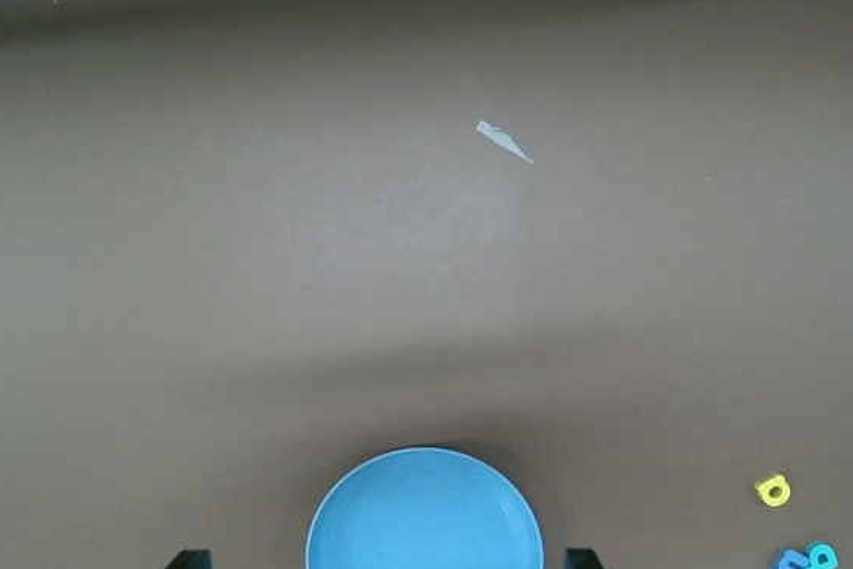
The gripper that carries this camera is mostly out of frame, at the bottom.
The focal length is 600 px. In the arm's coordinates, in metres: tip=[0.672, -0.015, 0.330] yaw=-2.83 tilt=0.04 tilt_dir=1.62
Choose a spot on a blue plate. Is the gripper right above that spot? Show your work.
Blue plate: pixel (424, 542)
Spot straight below the gripper: (420, 358)
Error right in the image ≈ 0.001 m
Error up in the image ≈ -0.159 m
Image right, in the arm's axes = (cos(yaw), sin(yaw)) = (cos(-2.83), sin(-2.83)) = (-0.952, -0.307)
Image up, in the arm's axes = (-sin(yaw), cos(yaw)) = (0.307, -0.952)
Move = error right × image right + error up × image up = 0.001 × (-0.952, -0.307) + (-0.159) × (0.307, -0.952) = (-0.050, 0.151) m
Goal = tip + move = (0.672, -0.015) + (-0.050, 0.151) = (0.622, 0.136) m
Length of the move = √((-0.050)² + 0.151²) = 0.159 m
Lined up (within 0.02 m)? 0.159 ≥ 0.02, so no
